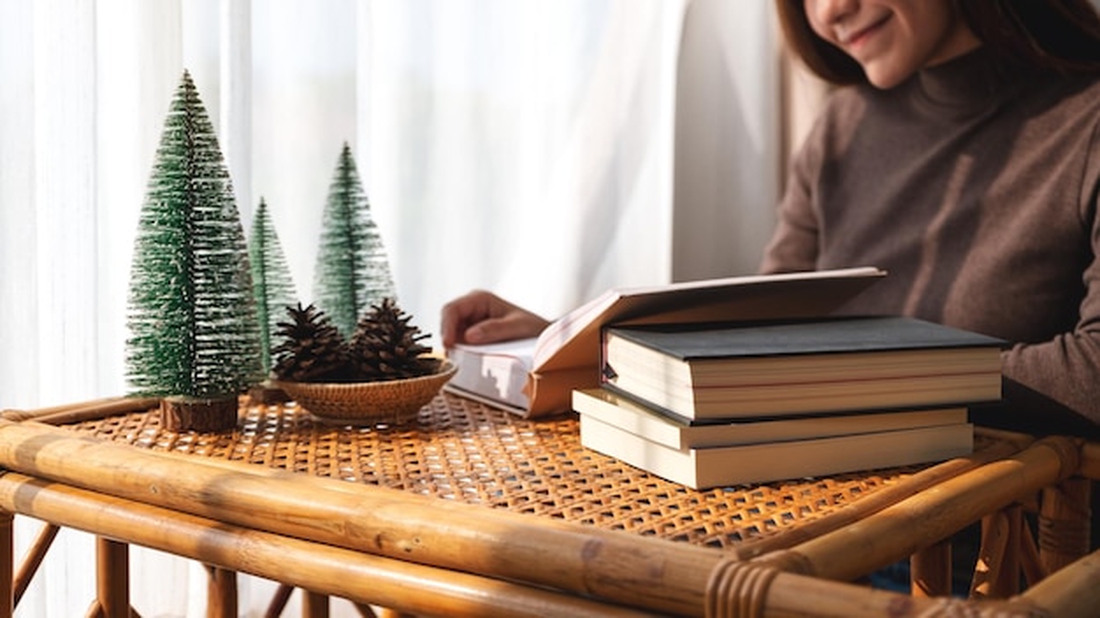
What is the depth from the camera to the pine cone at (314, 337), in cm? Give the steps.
Edge pixels: (310, 304), (309, 383)
Physical size across the line of sight ≈ 6.0 cm
Apparent size = sqrt((310 - 309)^2 + (383 - 304)^2) = 79 px
Focal length ≈ 1200 px
Distance from the camera = focal length * physical size / apparent size = 1200 * 6.0 / 79 = 91.1 cm
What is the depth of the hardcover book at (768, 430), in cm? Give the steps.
Edge pixels: (572, 400), (965, 423)
Physical size across the line of sight ≈ 25.2 cm
Apparent size = sqrt((965 - 572)^2 + (423 - 400)^2) = 394 px
Distance from the camera = focal length * physical size / apparent size = 1200 * 25.2 / 394 = 76.8 cm
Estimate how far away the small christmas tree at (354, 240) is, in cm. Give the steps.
Edge pixels: (344, 143), (391, 299)
Physical size across the line of sight ≈ 14.4 cm
Apparent size = sqrt((391 - 344)^2 + (299 - 143)^2) = 163 px
Distance from the camera = focal length * physical size / apparent size = 1200 * 14.4 / 163 = 106.0 cm
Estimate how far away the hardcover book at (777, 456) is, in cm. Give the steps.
Edge pixels: (581, 444), (972, 451)
Physical size across the line of sight ≈ 25.1 cm
Apparent size = sqrt((972 - 581)^2 + (451 - 444)^2) = 391 px
Distance from the camera = focal length * physical size / apparent size = 1200 * 25.1 / 391 = 77.0 cm
